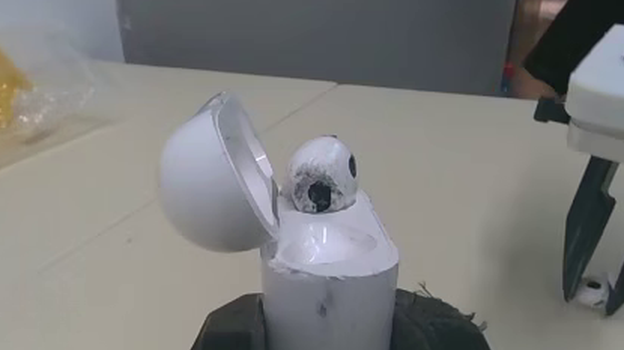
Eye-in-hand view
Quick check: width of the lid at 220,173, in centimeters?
roughly 1.7 cm
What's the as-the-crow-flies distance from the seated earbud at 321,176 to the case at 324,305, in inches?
Looks like 0.7 in.
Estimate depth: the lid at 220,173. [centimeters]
Somewhere near 7.9 cm.
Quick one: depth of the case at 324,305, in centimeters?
It's about 8.0 cm away.
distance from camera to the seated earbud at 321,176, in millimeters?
I'd estimate 84 mm.
